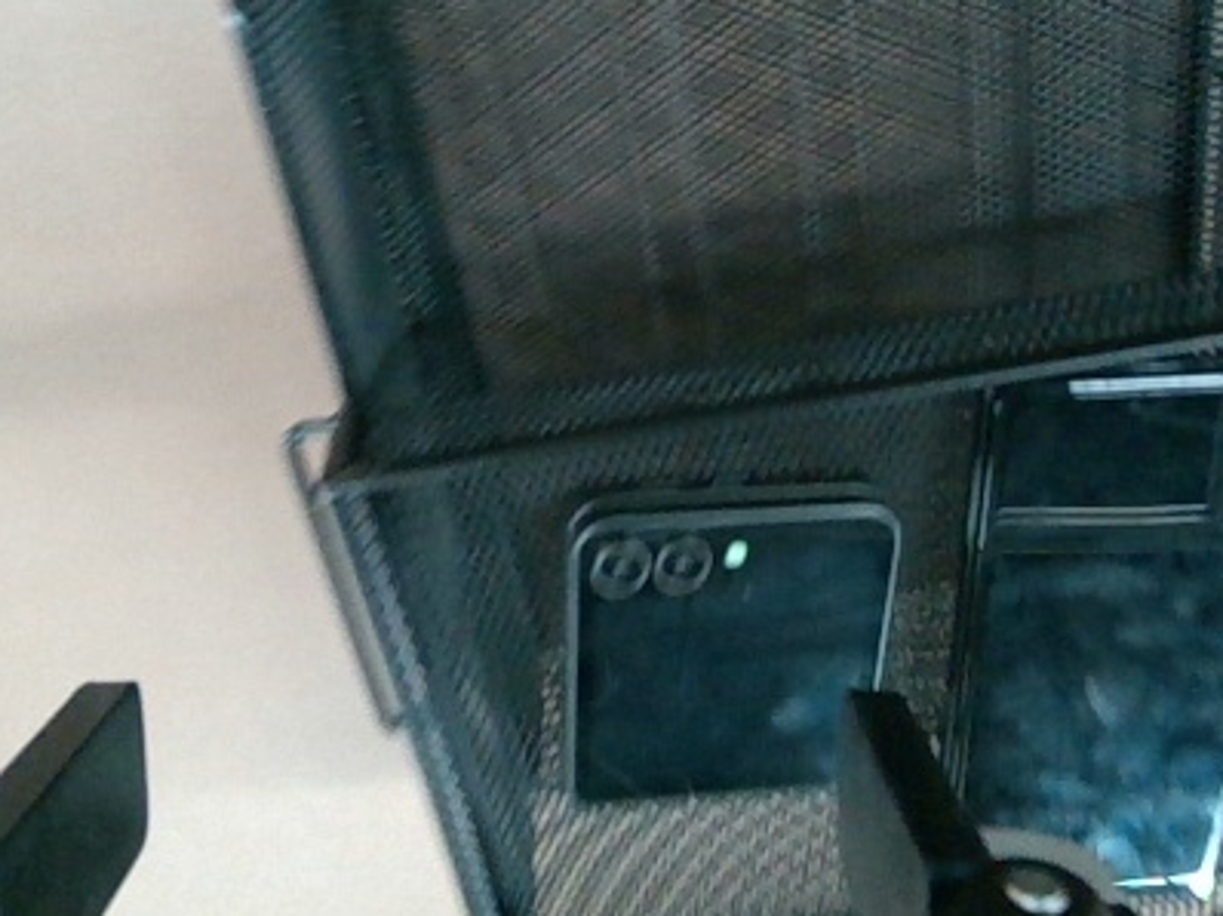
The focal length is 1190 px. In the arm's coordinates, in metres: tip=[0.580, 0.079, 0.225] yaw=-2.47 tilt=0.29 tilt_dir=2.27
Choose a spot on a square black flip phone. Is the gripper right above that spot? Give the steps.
Square black flip phone: pixel (739, 637)
Going straight down, the gripper lands at: (518, 458)
Error right in the picture ≈ 0.047 m
Error up in the picture ≈ -0.058 m
Picture right, in the arm's axes = (cos(yaw), sin(yaw)) = (cos(-2.47), sin(-2.47)) = (-0.783, -0.622)
Picture up, in the arm's axes = (-sin(yaw), cos(yaw)) = (0.622, -0.783)
Move = error right * picture right + error up * picture up = 0.047 * (-0.783, -0.622) + (-0.058) * (0.622, -0.783) = (-0.073, 0.016) m
New position = tip + move = (0.580, 0.079) + (-0.073, 0.016) = (0.507, 0.095) m
Length of the move = sqrt((-0.073)^2 + 0.016^2) = 0.075 m
Lined up (within 0.02 m)? 0.075 >= 0.02, so no
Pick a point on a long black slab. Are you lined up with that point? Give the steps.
Long black slab: pixel (1138, 607)
Going straight down, the gripper lands at: (518, 458)
Error right in the picture ≈ 0.138 m
Error up in the picture ≈ -0.053 m
Picture right, in the arm's axes = (cos(yaw), sin(yaw)) = (cos(-2.47), sin(-2.47)) = (-0.783, -0.622)
Picture up, in the arm's axes = (-sin(yaw), cos(yaw)) = (0.622, -0.783)
Move = error right * picture right + error up * picture up = 0.138 * (-0.783, -0.622) + (-0.053) * (0.622, -0.783) = (-0.141, -0.044) m
New position = tip + move = (0.580, 0.079) + (-0.141, -0.044) = (0.439, 0.035) m
Length of the move = sqrt((-0.141)^2 + (-0.044)^2) = 0.148 m
Lined up (within 0.02 m)? 0.148 >= 0.02, so no
